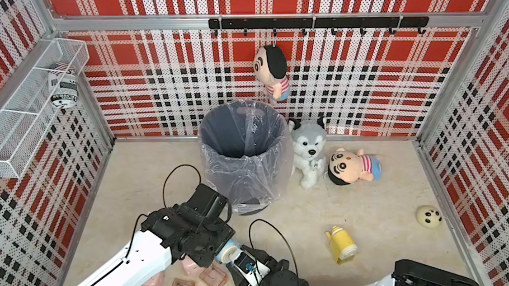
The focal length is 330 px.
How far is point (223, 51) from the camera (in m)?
1.009
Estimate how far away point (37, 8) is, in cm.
86.2
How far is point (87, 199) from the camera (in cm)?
111.9
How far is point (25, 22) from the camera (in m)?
0.830
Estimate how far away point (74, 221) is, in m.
1.057
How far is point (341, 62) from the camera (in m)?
1.050
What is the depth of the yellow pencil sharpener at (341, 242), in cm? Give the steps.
True span ≈ 8.9 cm
Opposite edges: (336, 225), (346, 258)
Span in pixels = √((346 - 336)² + (258 - 225)²) = 34 px
Distance from the camera = focal length × true span / span in pixels = 330 × 8.9 / 34 = 86.4 cm
